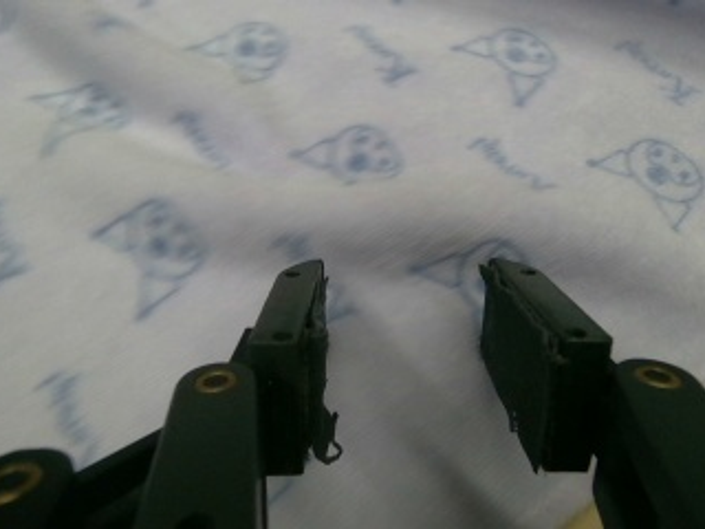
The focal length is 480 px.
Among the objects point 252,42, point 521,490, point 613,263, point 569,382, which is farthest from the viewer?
point 252,42

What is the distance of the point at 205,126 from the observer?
6.49 inches

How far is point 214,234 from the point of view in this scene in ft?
0.464

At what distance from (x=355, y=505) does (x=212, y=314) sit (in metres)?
0.062

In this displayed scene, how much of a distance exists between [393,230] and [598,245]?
0.055 metres

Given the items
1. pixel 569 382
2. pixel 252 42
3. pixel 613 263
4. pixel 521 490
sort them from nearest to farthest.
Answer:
pixel 569 382
pixel 521 490
pixel 613 263
pixel 252 42

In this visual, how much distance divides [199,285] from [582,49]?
15.5cm

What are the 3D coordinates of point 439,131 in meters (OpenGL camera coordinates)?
(0.029, 0.044, -0.158)

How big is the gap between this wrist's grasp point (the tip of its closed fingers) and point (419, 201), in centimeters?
3.4

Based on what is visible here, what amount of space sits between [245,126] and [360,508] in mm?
123

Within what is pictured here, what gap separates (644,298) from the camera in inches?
4.82

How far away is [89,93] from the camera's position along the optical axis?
0.567 ft

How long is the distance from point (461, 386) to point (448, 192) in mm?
56

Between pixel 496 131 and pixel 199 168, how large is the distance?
0.098 metres

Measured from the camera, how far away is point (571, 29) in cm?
17.1

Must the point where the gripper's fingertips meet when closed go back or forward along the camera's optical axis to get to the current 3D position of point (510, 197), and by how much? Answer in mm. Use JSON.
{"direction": "forward", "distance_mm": 23}

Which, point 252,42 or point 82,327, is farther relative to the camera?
point 252,42

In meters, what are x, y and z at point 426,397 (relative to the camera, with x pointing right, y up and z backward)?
(0.017, -0.030, -0.109)

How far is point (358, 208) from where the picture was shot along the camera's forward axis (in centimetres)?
13.5

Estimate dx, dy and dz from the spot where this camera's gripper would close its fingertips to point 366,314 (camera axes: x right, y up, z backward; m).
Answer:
(-0.008, -0.006, -0.012)

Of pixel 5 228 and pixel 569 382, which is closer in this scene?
pixel 569 382

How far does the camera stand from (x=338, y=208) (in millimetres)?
135

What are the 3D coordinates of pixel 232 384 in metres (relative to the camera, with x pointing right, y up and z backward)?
(-0.017, -0.017, -0.069)

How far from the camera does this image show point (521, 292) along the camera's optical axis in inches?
3.43

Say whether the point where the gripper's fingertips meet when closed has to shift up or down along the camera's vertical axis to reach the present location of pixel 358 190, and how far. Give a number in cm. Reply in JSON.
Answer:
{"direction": "up", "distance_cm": 2.8}

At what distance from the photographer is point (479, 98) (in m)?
0.163

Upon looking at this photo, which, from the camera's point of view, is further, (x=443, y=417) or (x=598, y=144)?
(x=598, y=144)
